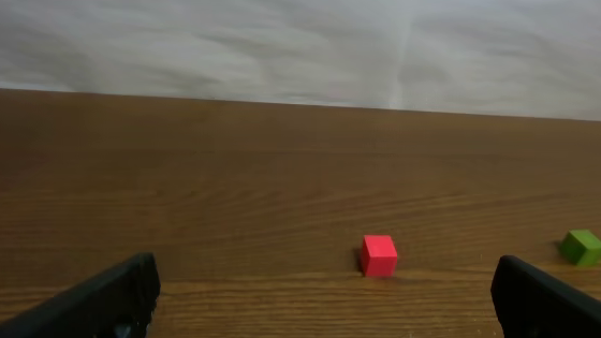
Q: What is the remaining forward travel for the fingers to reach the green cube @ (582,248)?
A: 22.0cm
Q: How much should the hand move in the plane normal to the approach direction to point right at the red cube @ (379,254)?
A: right: 4.2cm; down: 15.2cm
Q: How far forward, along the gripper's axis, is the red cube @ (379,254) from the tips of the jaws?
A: 17.0cm
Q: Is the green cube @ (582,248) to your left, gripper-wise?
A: no
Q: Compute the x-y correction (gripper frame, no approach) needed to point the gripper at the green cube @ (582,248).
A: right: 25.8cm; down: 18.0cm
